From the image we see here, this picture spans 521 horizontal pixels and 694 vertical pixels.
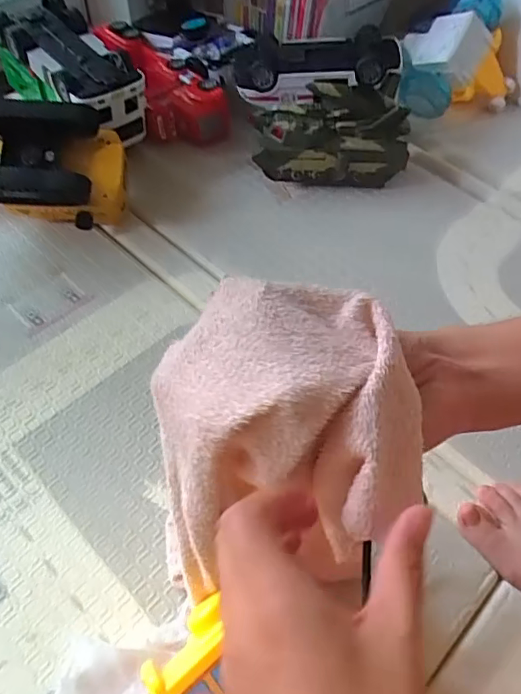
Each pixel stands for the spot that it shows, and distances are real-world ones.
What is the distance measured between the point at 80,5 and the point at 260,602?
105.2 centimetres

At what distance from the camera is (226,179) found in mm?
720

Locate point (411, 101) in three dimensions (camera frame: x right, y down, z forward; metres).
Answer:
(0.224, -0.364, 0.793)

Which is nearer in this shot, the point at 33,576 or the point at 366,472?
the point at 366,472

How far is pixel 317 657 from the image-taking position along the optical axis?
166 millimetres

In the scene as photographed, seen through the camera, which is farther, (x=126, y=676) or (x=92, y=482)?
(x=92, y=482)

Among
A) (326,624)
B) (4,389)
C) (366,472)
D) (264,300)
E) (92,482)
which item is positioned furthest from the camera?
(4,389)

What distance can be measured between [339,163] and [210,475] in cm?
53.2

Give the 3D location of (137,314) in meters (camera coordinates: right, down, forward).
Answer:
(-0.133, -0.035, 0.562)

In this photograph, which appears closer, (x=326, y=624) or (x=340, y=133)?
(x=326, y=624)

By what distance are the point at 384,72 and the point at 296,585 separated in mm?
685

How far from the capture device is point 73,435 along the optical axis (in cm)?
47.7

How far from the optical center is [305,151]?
26.17 inches

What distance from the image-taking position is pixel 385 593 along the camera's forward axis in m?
0.19

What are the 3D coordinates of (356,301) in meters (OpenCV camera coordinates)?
(0.046, -0.021, 0.251)

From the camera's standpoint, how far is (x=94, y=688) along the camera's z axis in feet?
1.16

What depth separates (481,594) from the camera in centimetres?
41.8

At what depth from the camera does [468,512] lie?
0.44 meters

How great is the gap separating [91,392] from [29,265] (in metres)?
0.19

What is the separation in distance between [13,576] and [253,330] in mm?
313

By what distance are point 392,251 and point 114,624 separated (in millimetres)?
507

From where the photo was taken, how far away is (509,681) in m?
0.38

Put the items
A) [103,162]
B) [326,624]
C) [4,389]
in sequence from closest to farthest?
[326,624], [4,389], [103,162]
